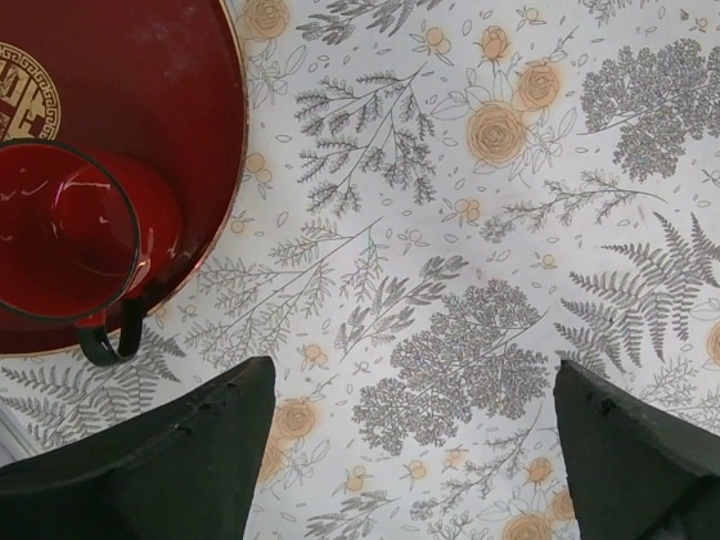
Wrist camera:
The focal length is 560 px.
Operator: Determine if the glossy red mug is positioned left of the end effector.
Robot: Yes.
Operator: gripper pushed 20 cm where it points... still short of the glossy red mug?
Robot: No.
